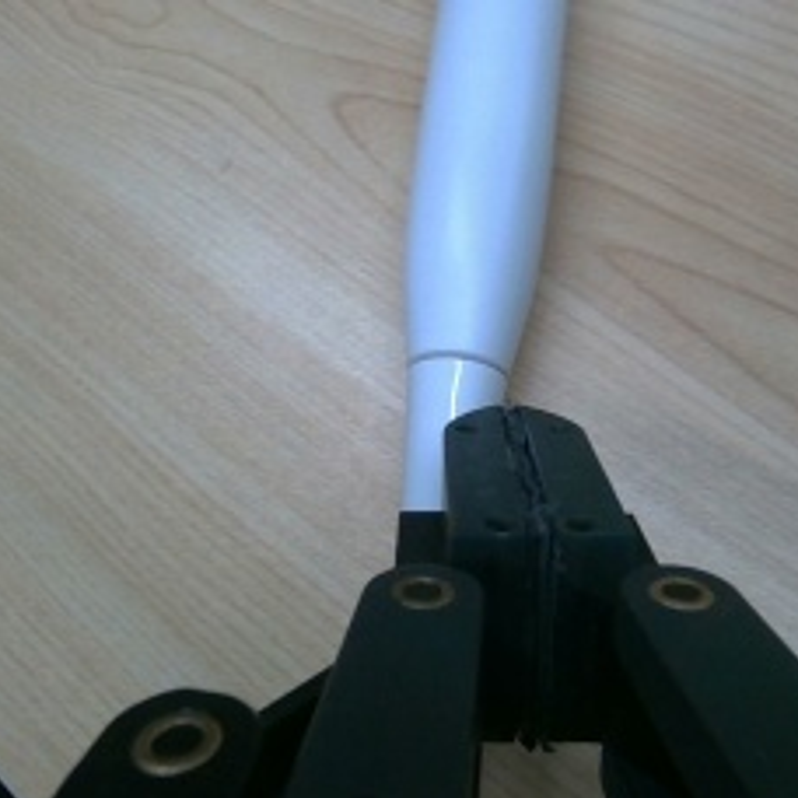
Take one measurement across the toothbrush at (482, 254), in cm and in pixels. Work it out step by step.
True span: about 2.3 cm
Opposite edges: (407, 247), (536, 260)
Apparent span = sqrt((536 - 407)^2 + (260 - 247)^2) = 130 px
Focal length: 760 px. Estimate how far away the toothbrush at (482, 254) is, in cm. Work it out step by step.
Distance from the camera = focal length * true span / apparent span = 760 * 2.3 / 130 = 13.4 cm
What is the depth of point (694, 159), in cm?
14.4
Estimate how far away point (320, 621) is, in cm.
12.4
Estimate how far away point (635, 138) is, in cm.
14.7
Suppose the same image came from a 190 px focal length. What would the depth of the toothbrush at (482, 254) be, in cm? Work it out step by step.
Distance from the camera = focal length * true span / apparent span = 190 * 2.3 / 130 = 3.4 cm
